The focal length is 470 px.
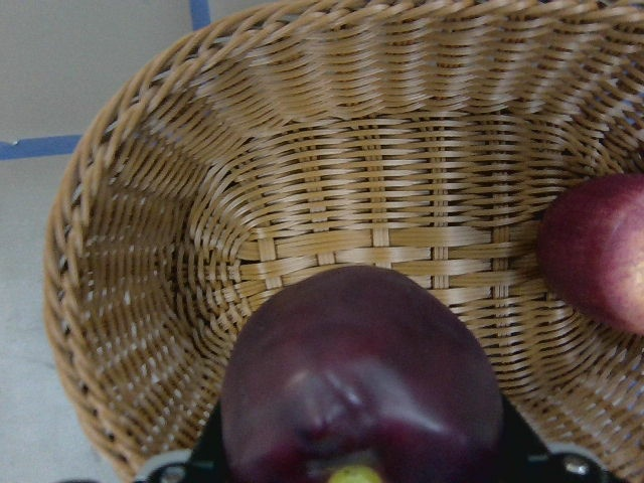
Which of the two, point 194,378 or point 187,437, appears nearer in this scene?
point 187,437

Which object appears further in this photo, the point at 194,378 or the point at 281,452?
the point at 194,378

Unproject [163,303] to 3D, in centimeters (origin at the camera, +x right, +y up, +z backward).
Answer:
(-8.7, -3.4, -25.4)

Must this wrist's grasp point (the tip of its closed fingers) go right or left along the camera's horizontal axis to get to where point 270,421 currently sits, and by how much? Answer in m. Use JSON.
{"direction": "left", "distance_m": 0.024}

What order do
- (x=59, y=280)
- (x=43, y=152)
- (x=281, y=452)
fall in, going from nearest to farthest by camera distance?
(x=281, y=452), (x=59, y=280), (x=43, y=152)

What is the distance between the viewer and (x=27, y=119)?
248 mm

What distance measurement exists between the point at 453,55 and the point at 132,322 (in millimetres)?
201

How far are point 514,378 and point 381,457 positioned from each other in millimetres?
196

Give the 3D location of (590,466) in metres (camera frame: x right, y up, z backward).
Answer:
(0.058, -0.049, -0.102)

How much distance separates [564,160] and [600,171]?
23 millimetres

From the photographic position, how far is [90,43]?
0.804 ft

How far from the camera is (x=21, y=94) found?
246mm

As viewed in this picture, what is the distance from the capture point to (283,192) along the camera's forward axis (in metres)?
0.25

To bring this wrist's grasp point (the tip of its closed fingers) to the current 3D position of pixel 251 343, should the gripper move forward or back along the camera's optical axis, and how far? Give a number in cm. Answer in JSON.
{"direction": "back", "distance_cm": 3.0}

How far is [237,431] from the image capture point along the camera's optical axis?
11.6 cm

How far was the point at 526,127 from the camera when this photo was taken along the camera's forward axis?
25.8 cm

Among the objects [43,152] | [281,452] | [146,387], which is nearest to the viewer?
[281,452]

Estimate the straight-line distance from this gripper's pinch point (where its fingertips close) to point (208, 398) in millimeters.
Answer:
122

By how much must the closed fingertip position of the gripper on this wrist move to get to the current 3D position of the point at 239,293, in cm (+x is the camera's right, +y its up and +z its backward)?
(-5.8, 2.9, -9.9)

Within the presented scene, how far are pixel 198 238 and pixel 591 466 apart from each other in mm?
204

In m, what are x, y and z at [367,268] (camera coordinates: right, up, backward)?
(0.014, -0.009, -0.152)

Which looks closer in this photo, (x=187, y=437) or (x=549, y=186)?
(x=187, y=437)

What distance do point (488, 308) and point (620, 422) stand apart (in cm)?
9.0

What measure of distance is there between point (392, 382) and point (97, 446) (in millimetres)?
158

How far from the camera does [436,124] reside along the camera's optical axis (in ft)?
0.83

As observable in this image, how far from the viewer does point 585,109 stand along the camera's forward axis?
0.25 metres

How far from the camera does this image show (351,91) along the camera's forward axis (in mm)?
235
